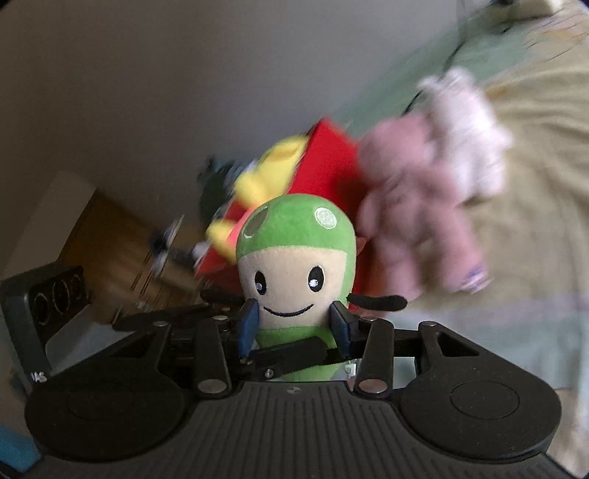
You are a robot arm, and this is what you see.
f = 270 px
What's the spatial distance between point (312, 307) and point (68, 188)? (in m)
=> The distance is about 3.088 m.
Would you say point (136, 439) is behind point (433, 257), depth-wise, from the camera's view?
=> no
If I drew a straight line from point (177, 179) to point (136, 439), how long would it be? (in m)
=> About 1.514 m, straight-line.
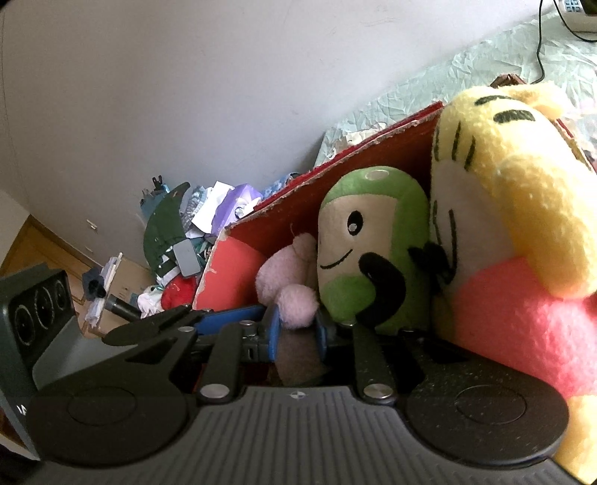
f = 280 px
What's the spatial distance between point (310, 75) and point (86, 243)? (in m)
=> The distance is about 2.032 m.
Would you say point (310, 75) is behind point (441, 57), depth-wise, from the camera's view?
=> yes
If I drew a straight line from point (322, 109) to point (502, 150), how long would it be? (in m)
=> About 0.566 m, straight-line.
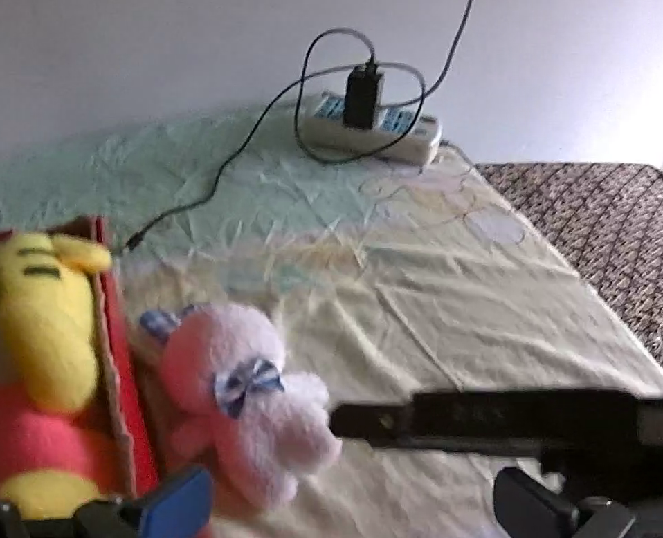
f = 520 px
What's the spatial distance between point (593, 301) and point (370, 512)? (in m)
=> The distance is about 0.304 m.
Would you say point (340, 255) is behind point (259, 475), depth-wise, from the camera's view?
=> yes
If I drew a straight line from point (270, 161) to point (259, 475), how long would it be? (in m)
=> About 0.394 m, straight-line.
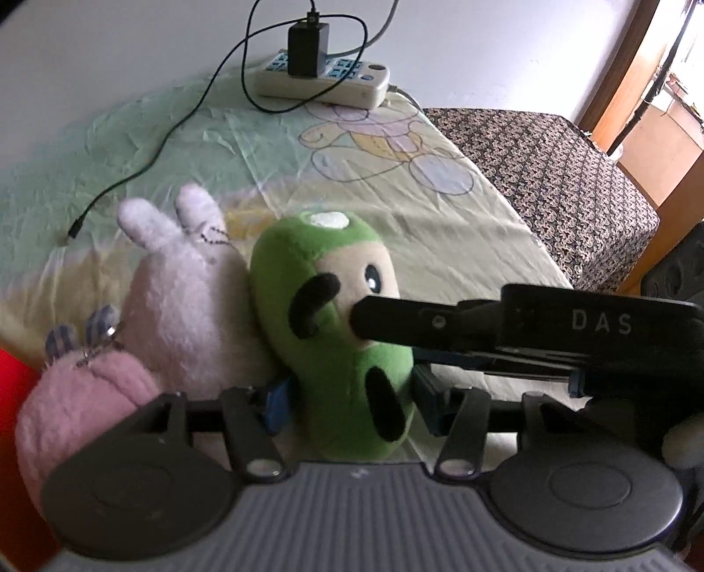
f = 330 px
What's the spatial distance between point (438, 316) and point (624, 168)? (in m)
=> The distance is about 2.545 m.
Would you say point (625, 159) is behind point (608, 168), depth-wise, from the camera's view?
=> yes
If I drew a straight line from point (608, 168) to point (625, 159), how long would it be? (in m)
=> About 1.588 m, straight-line.
